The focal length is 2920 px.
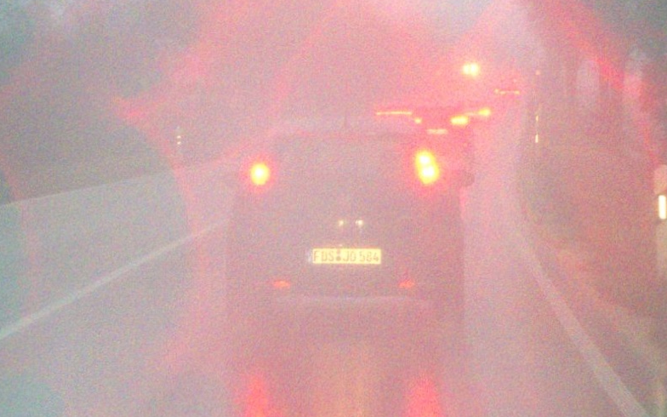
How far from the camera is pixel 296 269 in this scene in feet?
62.7

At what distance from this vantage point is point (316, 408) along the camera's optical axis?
62.6 feet

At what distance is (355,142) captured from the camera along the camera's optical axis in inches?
764

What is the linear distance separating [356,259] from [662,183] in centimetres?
540

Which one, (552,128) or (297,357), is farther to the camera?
(552,128)

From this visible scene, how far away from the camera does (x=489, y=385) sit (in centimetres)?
1911

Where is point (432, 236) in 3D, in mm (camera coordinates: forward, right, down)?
(18997, 644, 179)

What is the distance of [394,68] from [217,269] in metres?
1.77

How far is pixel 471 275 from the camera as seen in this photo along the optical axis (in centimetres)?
1903

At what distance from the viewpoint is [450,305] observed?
62.6ft

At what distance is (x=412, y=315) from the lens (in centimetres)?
1904

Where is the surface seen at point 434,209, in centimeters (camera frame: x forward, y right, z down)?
(1906, 66, 1)

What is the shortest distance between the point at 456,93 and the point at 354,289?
51.8 meters

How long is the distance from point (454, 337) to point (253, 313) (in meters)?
1.32

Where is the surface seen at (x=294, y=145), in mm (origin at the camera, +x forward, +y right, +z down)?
(19367, -258, -410)

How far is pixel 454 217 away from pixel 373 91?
0.99 metres

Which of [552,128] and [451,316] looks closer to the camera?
[451,316]

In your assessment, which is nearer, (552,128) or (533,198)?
(533,198)

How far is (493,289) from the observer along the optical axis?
1907cm

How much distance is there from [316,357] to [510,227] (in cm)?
152

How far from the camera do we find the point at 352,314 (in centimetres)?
1908
